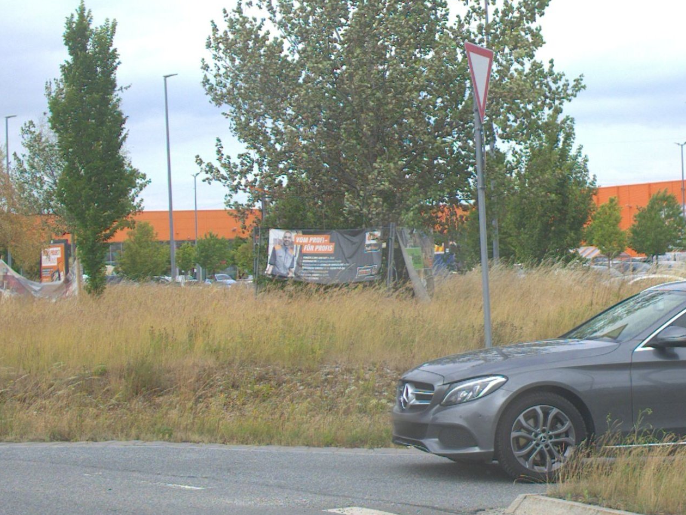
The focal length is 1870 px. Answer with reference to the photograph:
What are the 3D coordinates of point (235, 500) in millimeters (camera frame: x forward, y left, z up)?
(12111, 696, -1563)

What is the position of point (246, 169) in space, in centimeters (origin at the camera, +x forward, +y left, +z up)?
(3523, 182, 165)

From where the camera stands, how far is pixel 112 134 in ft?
131

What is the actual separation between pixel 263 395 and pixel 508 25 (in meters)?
14.7

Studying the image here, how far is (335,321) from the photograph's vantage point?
880 inches

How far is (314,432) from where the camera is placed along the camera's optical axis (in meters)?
17.1

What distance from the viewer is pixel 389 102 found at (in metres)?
32.4

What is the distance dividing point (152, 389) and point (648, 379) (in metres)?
8.63

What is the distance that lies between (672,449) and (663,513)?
0.93 metres

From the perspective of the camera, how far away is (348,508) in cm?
1160

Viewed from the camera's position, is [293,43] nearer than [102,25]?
Yes

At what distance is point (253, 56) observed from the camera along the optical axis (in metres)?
33.3

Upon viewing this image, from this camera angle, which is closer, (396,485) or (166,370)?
(396,485)

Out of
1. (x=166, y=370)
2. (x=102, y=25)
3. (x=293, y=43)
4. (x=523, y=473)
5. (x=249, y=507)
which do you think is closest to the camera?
(x=249, y=507)

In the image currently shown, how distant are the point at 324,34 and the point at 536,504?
23170 millimetres

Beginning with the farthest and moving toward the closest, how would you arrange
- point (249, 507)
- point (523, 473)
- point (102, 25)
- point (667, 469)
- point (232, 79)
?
point (102, 25) > point (232, 79) > point (523, 473) > point (249, 507) > point (667, 469)

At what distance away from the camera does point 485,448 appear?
1308 cm

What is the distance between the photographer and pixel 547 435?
13.1 m

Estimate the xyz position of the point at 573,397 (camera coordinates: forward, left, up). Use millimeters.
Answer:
(13266, -1642, -989)

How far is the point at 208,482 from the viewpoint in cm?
1335

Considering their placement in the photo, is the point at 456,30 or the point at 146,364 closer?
the point at 146,364

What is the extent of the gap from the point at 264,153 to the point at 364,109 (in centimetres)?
201

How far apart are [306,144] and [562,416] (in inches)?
773
